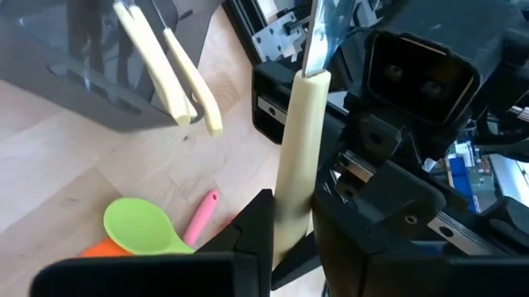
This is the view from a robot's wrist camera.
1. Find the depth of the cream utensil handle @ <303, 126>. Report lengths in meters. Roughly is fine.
0.09 m
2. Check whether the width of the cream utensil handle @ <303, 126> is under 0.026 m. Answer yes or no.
yes
